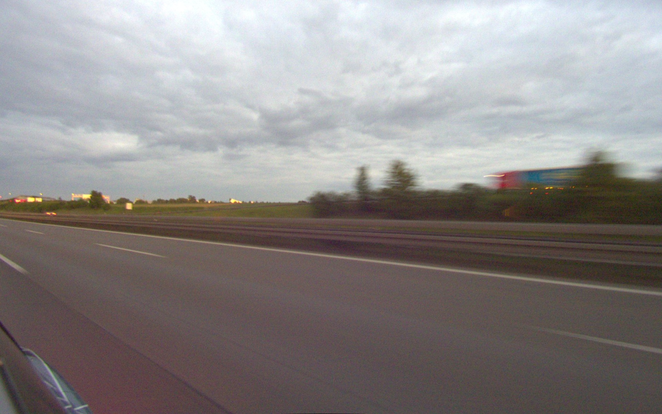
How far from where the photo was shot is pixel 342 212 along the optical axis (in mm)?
51453

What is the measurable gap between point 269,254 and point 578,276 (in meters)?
8.72

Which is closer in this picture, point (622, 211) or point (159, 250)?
point (159, 250)

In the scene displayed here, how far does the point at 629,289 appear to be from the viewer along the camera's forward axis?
6.46 metres

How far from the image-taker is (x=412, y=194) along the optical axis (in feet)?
136

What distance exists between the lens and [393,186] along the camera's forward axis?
43.8m

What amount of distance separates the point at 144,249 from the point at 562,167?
47581 millimetres

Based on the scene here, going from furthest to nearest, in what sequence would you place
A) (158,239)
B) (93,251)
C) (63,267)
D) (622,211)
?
(622,211), (158,239), (93,251), (63,267)

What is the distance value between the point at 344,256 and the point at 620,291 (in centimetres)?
694

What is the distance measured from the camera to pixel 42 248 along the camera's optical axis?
46.8 feet

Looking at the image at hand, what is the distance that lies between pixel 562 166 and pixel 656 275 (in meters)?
42.2

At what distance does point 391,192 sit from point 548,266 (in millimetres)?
32895

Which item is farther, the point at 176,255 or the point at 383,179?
the point at 383,179

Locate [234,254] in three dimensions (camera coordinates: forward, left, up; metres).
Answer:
(12.08, 3.22, -1.66)

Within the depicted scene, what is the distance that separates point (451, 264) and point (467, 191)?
109ft

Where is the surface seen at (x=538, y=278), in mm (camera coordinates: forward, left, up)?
(7668, -4726, -1567)

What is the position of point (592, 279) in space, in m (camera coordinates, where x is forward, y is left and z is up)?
(7.30, -5.67, -1.52)

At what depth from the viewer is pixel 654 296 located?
5984 millimetres

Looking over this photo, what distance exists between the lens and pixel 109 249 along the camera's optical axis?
1409cm

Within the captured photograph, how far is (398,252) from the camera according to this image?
455 inches

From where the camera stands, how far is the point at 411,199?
133ft

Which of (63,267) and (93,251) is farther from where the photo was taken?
(93,251)

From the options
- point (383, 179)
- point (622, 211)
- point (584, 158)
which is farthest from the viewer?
point (383, 179)
